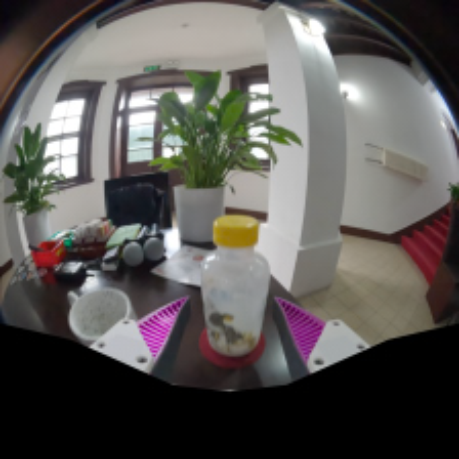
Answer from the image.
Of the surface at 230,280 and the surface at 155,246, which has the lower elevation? The surface at 155,246
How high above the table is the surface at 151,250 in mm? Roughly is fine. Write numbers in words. Forty-four millimetres
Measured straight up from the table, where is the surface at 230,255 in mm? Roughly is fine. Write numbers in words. One hundred forty-six millimetres
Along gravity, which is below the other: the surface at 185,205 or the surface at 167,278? The surface at 167,278
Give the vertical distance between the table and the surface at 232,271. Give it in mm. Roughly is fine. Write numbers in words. One hundred thirty-five millimetres
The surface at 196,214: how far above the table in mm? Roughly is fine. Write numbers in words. Ninety-three millimetres
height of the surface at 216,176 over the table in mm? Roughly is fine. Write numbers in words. One hundred ninety-three millimetres
